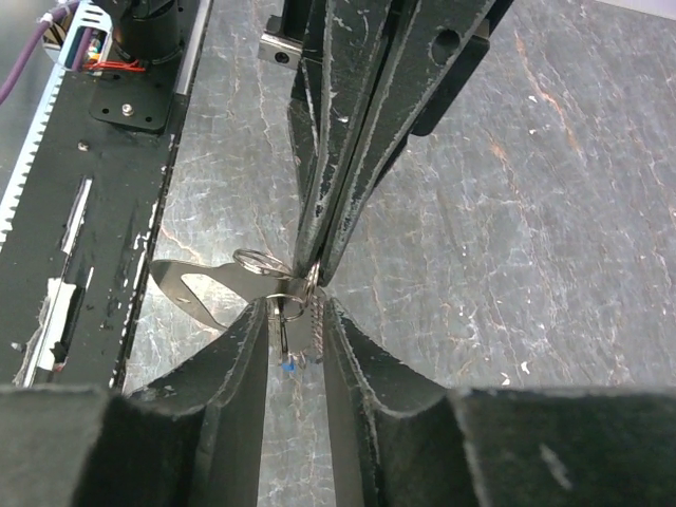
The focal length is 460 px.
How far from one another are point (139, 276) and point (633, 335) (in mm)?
478

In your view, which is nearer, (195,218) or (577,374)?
(195,218)

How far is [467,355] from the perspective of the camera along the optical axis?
1.401 ft

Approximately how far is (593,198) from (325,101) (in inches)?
19.02

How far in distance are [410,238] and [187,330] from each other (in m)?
0.226

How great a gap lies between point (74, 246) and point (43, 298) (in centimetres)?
4.9

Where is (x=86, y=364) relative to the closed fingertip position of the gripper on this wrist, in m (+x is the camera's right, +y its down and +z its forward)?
(-0.185, 0.071, 0.196)

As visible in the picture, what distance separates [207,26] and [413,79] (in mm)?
430

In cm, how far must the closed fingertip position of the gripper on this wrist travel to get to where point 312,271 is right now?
1.3

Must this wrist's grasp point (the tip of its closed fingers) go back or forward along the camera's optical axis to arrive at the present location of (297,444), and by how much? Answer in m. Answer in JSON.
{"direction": "forward", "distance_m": 0.217}

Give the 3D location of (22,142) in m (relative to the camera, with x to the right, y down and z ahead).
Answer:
(-0.285, -0.101, 0.388)

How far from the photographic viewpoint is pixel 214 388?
7.6cm

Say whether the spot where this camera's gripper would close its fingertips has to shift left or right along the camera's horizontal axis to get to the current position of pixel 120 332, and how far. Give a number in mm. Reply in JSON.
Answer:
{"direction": "left", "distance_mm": 164}

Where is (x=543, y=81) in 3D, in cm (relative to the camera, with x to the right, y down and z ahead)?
(24.5, -20.6, 56.7)

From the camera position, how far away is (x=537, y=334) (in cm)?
45.2

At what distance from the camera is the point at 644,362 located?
470mm

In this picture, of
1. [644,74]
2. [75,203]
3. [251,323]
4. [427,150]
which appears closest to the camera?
[251,323]

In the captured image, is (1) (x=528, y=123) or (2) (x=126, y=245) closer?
(2) (x=126, y=245)

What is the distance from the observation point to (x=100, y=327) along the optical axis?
14.03 inches

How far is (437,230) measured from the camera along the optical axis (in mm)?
463

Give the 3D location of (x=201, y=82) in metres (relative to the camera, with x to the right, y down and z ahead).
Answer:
(-0.140, -0.174, 0.455)

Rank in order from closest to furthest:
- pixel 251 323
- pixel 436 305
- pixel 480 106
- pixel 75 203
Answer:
pixel 251 323 → pixel 75 203 → pixel 436 305 → pixel 480 106

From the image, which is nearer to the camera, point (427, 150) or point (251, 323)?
point (251, 323)

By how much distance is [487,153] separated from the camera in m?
0.510

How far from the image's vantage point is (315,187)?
0.464 feet

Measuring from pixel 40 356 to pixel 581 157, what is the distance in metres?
0.579

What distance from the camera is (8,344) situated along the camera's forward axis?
1.089 feet
